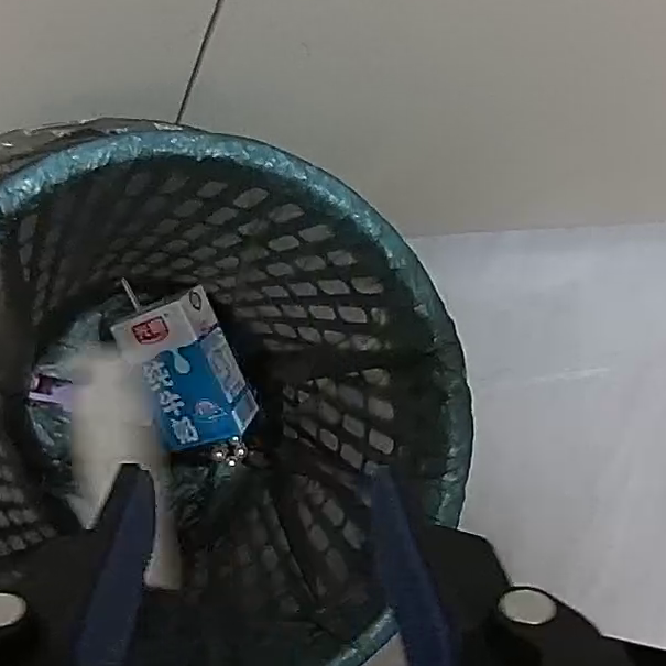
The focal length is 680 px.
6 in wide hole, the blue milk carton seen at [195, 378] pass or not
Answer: yep
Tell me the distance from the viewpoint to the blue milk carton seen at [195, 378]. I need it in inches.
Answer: 19.0 in
